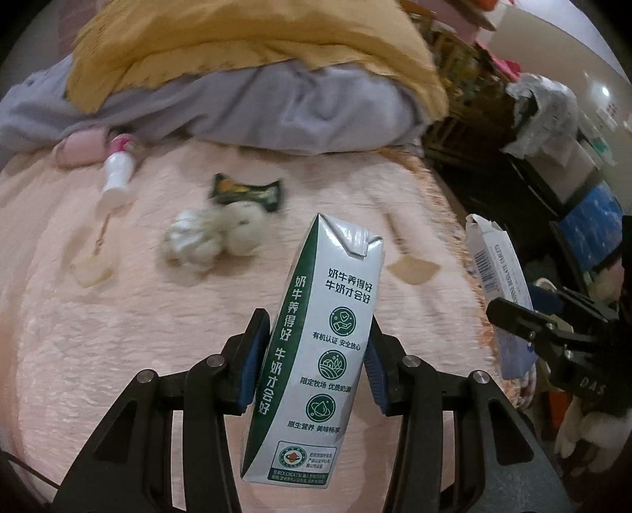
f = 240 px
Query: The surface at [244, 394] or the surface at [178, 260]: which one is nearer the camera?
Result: The surface at [244, 394]
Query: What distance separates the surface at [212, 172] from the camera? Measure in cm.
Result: 29.5 centimeters
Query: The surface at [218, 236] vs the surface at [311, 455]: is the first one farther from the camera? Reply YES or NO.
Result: YES
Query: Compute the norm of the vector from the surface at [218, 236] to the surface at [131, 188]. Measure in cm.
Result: 16.5 centimeters
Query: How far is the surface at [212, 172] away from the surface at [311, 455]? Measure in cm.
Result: 32.4 centimeters
